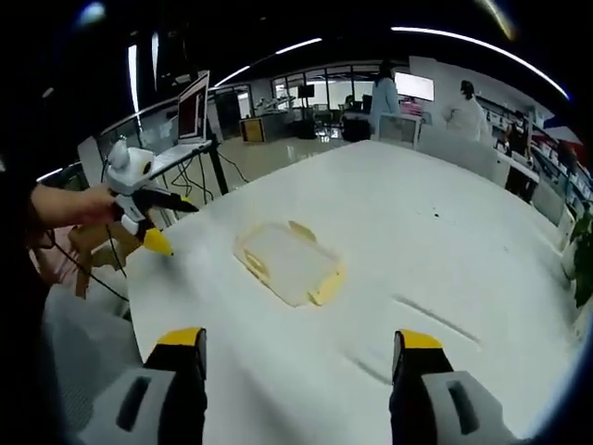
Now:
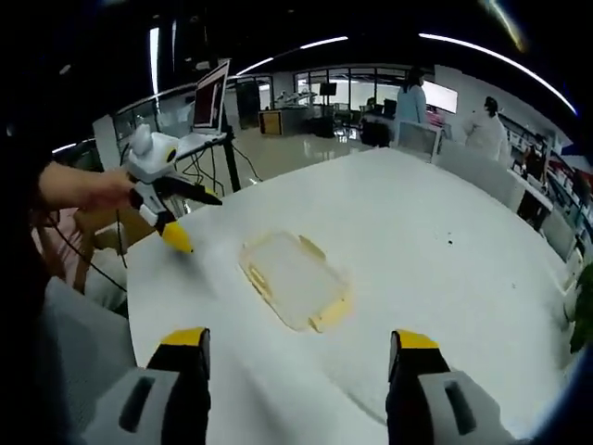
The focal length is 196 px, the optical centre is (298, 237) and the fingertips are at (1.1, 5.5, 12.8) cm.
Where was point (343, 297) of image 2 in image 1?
[337, 271]
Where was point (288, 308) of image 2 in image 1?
[285, 287]
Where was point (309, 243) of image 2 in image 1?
[299, 227]
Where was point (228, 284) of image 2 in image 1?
[224, 273]
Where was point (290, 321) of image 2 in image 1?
[289, 298]
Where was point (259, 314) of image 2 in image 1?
[258, 296]
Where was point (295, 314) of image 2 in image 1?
[292, 292]
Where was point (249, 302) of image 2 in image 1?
[247, 286]
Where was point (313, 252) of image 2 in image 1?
[304, 234]
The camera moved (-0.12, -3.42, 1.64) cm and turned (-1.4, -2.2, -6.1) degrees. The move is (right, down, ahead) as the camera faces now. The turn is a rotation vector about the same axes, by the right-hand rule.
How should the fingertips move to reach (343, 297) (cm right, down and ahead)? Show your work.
Same point in image 1: (337, 271)
Lens distortion: too large to triangulate
Depth ~ 25.4 cm
Right of the camera ~ 6.2 cm
Down from the camera ~ 8.2 cm
From the fingertips = (right, down, depth) - fingertips = (6.2, 8.2, 25.4) - (1.1, 5.5, 12.8) = (5.1, 2.7, 12.6) cm
Would the fingertips close on that exact spot? no
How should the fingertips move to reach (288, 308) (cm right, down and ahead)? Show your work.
Same point in image 1: (285, 287)
Lens distortion: too large to triangulate
Depth ~ 25.0 cm
Right of the camera ~ -1.3 cm
Down from the camera ~ 9.5 cm
From the fingertips = (right, down, depth) - fingertips = (-1.3, 9.5, 25.0) - (1.1, 5.5, 12.8) = (-2.4, 4.0, 12.2) cm
Would the fingertips close on that exact spot? no
